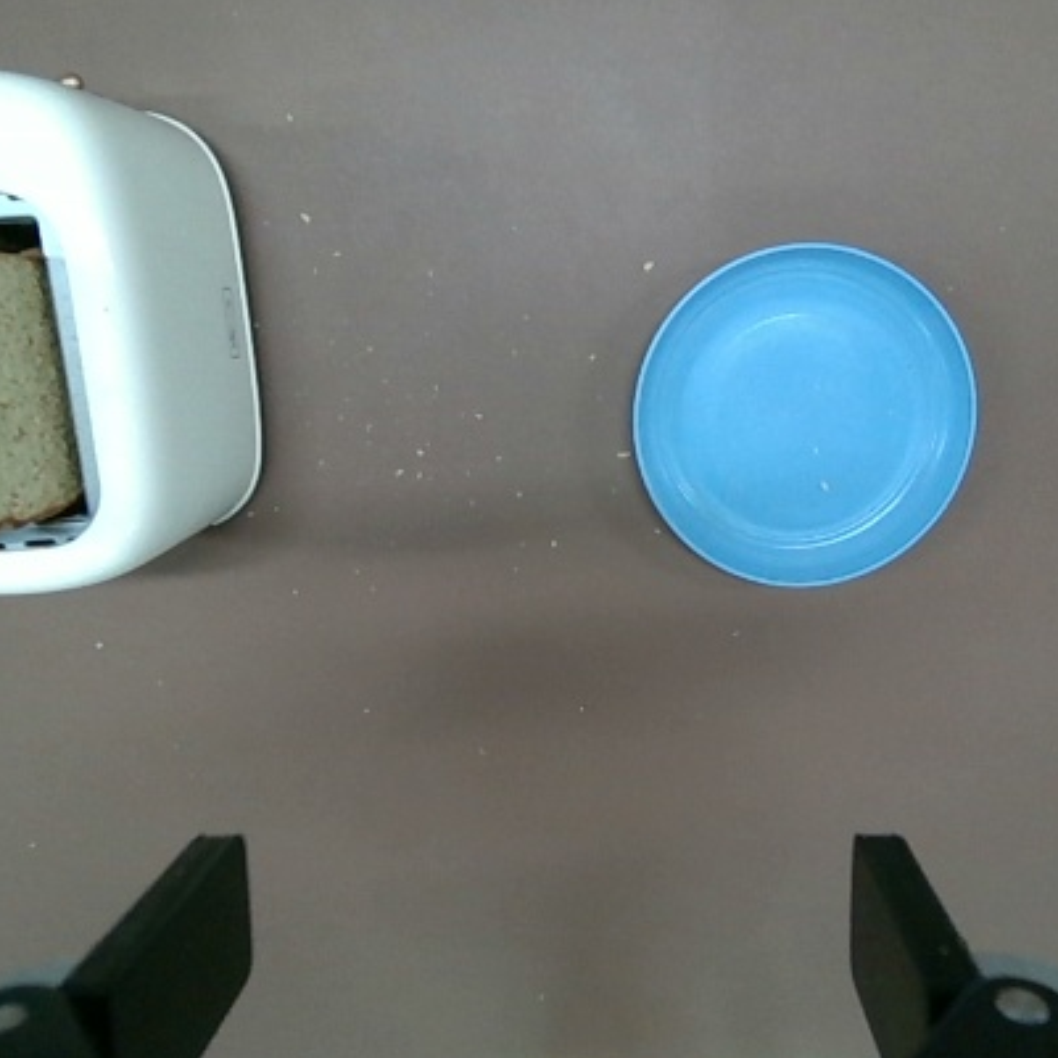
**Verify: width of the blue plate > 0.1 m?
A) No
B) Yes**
B) Yes

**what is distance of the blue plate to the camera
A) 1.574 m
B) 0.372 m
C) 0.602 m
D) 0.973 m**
C) 0.602 m

